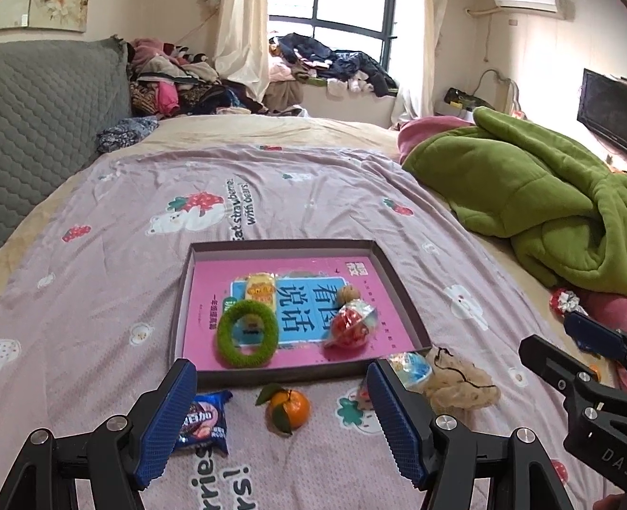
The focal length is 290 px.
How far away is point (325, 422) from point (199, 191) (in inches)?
21.20

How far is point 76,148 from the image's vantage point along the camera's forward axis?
30.84 inches

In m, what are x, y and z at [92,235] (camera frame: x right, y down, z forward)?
(-0.415, -0.049, 0.443)

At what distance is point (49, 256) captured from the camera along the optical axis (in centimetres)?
37.7

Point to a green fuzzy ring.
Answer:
[247,333]

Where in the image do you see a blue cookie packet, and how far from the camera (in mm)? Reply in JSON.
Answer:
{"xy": [204, 423], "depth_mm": 221}

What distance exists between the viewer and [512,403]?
0.28 m

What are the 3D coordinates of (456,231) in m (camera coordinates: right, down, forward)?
(0.310, -0.056, 0.583)

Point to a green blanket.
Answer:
[541, 197]

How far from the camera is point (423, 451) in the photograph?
0.06 metres

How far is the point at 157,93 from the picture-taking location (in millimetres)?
1364

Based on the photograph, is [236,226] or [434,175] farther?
[434,175]

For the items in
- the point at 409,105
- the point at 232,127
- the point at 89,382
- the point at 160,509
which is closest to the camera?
the point at 160,509

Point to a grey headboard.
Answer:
(3,150)

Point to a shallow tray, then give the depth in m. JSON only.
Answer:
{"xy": [403, 299], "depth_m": 0.397}

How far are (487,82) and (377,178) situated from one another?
309.0 cm

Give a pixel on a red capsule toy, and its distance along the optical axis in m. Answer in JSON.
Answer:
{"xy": [350, 329], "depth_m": 0.309}

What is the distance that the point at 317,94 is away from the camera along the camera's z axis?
249.8cm

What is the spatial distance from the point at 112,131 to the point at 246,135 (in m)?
0.60

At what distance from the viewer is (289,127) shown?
4.163ft

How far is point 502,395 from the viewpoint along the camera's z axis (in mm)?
285

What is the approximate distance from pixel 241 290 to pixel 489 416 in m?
0.37

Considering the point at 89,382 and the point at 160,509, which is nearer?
the point at 160,509
